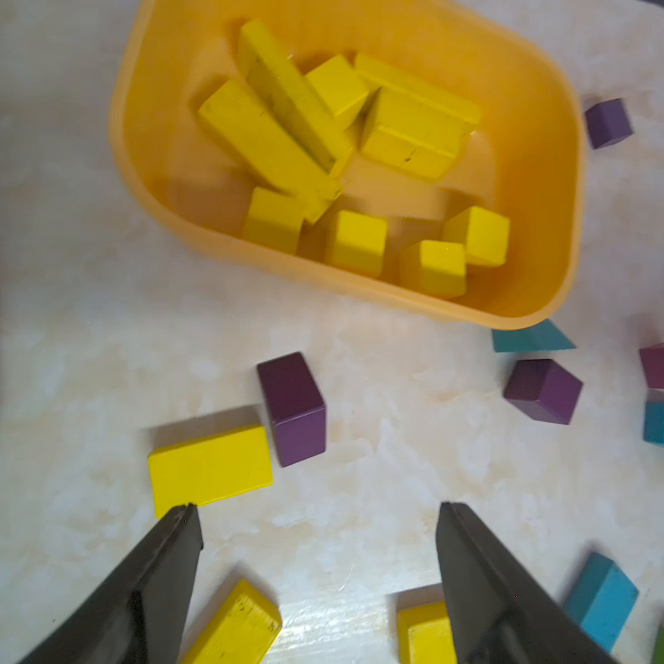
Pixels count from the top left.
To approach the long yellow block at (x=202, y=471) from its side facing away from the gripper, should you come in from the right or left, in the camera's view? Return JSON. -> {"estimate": "left"}
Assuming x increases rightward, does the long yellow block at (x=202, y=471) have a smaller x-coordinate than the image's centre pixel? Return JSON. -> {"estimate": "yes"}
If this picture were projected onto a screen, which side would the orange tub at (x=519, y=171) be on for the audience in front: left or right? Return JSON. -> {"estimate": "right"}
